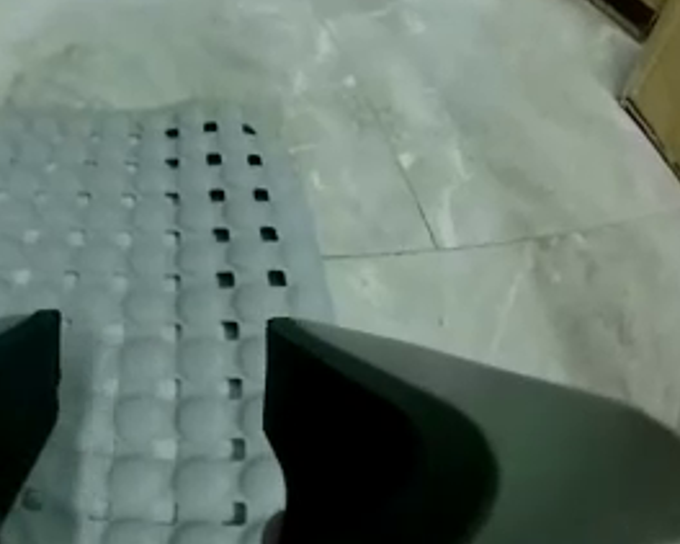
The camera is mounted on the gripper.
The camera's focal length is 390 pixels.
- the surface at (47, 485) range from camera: 0.134 metres
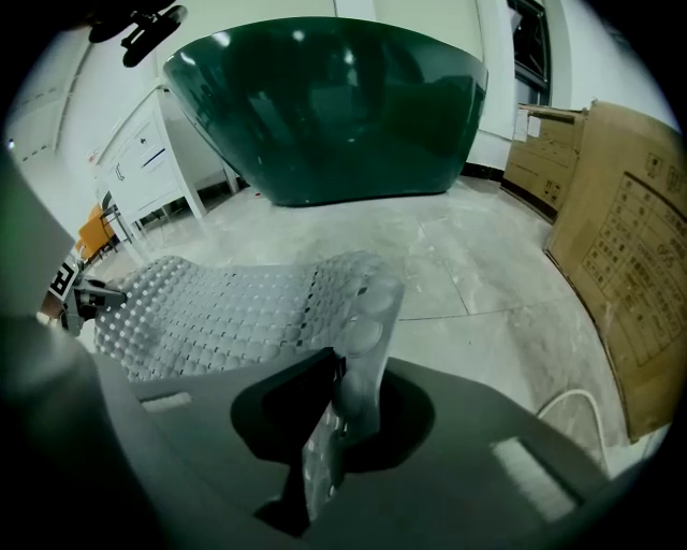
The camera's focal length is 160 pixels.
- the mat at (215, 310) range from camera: 0.253 metres
